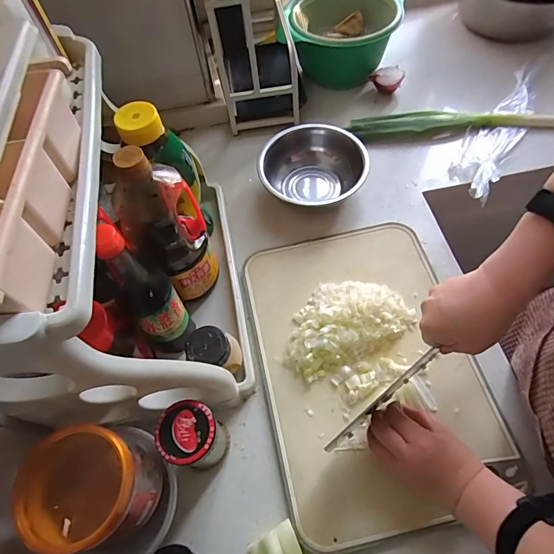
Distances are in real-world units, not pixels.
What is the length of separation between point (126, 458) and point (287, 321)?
0.932ft

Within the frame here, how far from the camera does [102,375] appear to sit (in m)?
0.361

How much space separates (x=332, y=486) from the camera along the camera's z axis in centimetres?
47.4

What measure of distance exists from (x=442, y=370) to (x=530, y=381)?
104 millimetres

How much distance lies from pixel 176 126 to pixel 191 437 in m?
0.622

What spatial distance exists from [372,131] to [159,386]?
1.978ft

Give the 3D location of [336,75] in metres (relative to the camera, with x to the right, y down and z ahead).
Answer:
(0.142, -0.480, 0.943)

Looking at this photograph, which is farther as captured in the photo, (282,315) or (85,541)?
(282,315)

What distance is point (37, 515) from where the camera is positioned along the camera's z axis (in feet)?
1.139

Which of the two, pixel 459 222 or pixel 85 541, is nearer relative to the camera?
pixel 85 541

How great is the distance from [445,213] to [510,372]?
376mm

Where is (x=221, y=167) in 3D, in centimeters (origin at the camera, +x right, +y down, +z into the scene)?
(-10.5, -20.8, 75.6)

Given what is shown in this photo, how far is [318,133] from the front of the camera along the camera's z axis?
69.7cm

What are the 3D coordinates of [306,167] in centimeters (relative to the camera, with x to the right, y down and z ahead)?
(5.4, -20.2, 73.4)

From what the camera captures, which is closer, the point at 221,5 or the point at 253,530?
the point at 253,530

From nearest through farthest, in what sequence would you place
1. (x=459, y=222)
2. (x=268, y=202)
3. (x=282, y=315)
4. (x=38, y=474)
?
(x=38, y=474), (x=282, y=315), (x=268, y=202), (x=459, y=222)

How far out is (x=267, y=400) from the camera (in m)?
0.538

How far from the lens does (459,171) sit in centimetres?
70.9

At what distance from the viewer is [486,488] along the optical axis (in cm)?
40.0

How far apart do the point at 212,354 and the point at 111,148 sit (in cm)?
37.0

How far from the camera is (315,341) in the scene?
0.541m

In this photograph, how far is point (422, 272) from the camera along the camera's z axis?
0.610 m

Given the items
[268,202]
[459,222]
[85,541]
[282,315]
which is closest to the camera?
[85,541]
